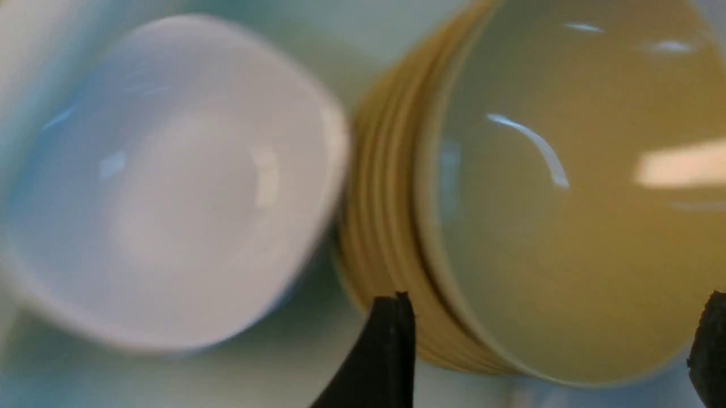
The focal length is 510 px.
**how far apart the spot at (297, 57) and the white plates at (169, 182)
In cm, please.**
16.4 centimeters

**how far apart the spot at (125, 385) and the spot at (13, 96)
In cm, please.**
16.8 centimeters

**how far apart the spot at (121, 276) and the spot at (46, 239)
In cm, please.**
3.5 centimeters

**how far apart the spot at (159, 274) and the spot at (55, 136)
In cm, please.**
8.0 centimeters

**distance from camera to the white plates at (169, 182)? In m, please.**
Depth: 0.259 meters.

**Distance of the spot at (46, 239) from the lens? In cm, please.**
22.9 centimeters from the camera.

